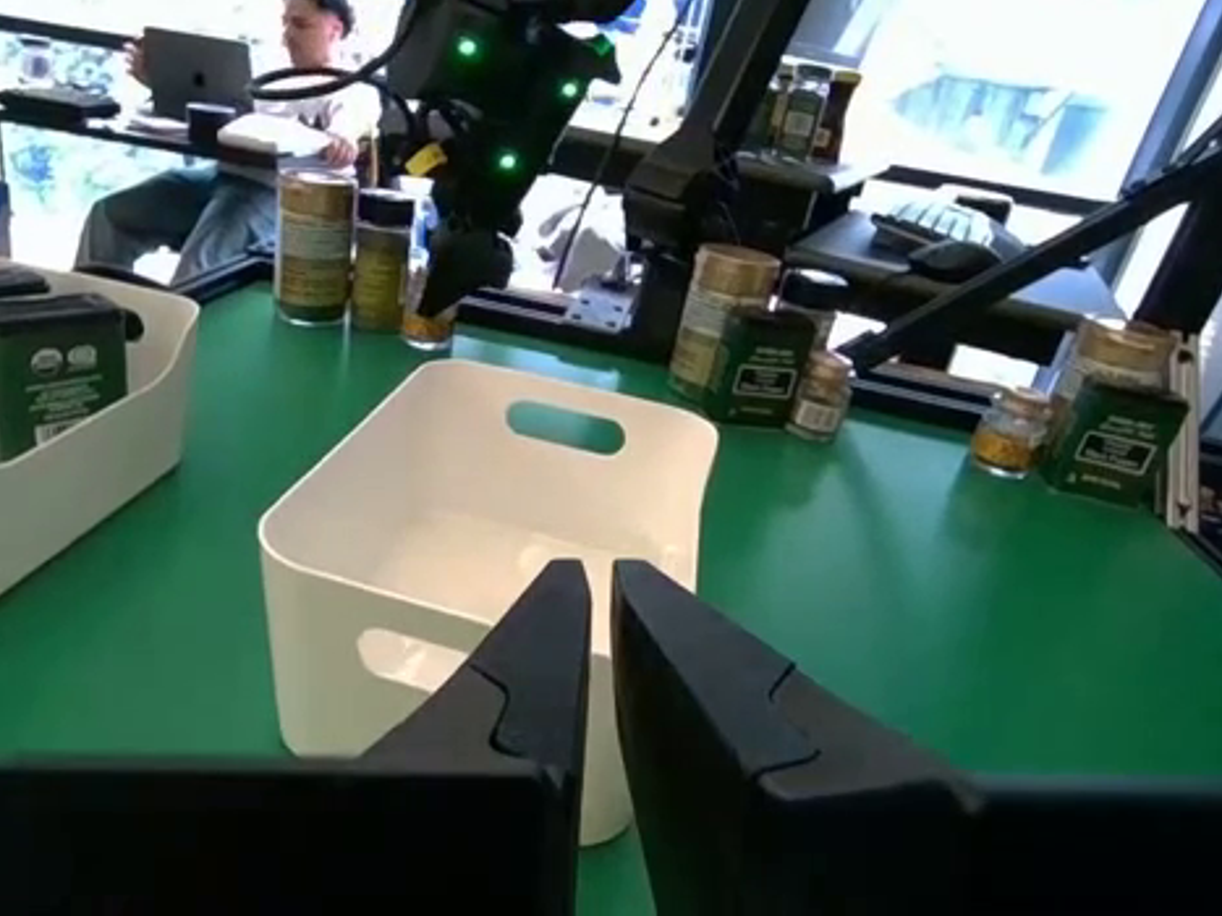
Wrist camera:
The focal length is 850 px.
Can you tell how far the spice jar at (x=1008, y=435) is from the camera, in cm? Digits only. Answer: 59.3
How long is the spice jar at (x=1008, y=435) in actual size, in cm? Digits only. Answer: 6.5
